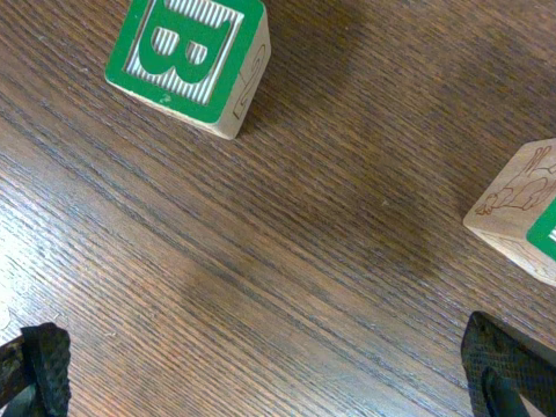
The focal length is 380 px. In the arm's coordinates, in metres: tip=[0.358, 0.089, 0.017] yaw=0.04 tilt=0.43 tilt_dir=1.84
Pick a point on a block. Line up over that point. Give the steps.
Block: pixel (190, 56)
Where the gripper would land: (260, 312)
Gap right in the image ≈ -0.014 m
Gap up in the image ≈ 0.069 m
Image right, in the arm's axes = (cos(yaw), sin(yaw)) = (cos(0.04), sin(0.04)) = (0.999, 0.040)
Image up, in the arm's axes = (-sin(yaw), cos(yaw)) = (-0.040, 0.999)
Move = gap right · image right + gap up · image up = -0.014 · (0.999, 0.040) + 0.069 · (-0.040, 0.999) = (-0.017, 0.068) m
New position = tip + move = (0.358, 0.089) + (-0.017, 0.068) = (0.341, 0.157) m
Distance to move = √((-0.017)² + 0.068²) = 0.070 m
Lined up already (within 0.02 m)? 0.070 ≥ 0.02, so no
